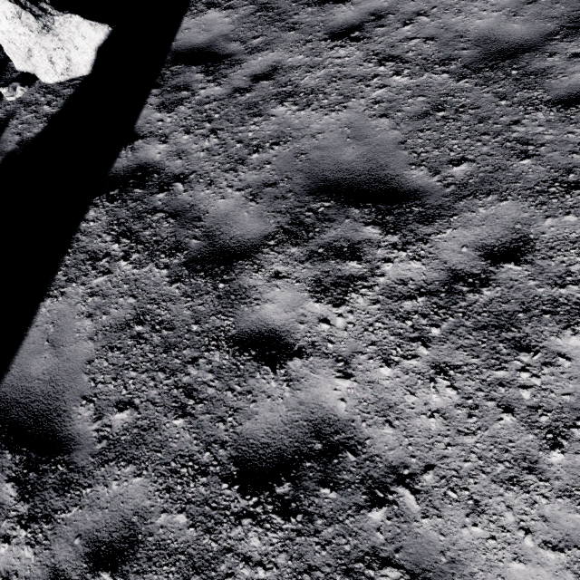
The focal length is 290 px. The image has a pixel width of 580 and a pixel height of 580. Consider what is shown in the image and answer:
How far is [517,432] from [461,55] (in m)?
4.34

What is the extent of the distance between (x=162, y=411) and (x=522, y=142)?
4451 millimetres

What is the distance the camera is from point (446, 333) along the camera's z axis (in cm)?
248

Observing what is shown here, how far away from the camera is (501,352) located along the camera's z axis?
2.33 m

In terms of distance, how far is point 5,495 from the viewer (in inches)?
104

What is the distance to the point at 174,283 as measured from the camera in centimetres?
327

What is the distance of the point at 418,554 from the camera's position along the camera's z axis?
206 cm

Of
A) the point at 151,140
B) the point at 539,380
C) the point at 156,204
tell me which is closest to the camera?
the point at 539,380

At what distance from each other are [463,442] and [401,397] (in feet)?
1.70

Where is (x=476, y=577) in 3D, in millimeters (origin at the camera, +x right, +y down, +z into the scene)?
(1256, 1940, 1955)

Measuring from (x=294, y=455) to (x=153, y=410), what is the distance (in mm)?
1383

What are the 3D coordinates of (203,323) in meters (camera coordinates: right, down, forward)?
(-0.90, 0.35, 3.02)

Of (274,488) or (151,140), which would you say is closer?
(274,488)

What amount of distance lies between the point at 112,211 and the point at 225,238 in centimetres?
172

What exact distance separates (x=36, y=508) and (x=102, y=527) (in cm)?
69

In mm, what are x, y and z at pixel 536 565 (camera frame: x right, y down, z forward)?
(1615, 1811, 1903)

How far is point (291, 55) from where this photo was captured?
444cm

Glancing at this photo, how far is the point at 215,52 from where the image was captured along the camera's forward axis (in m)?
4.96

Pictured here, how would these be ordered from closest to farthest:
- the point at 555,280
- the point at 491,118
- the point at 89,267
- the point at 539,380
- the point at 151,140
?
the point at 539,380 → the point at 555,280 → the point at 491,118 → the point at 89,267 → the point at 151,140

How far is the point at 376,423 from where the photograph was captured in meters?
2.39

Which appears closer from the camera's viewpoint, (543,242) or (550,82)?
(543,242)

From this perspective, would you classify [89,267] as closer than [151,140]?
Yes

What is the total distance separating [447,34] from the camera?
3.89m
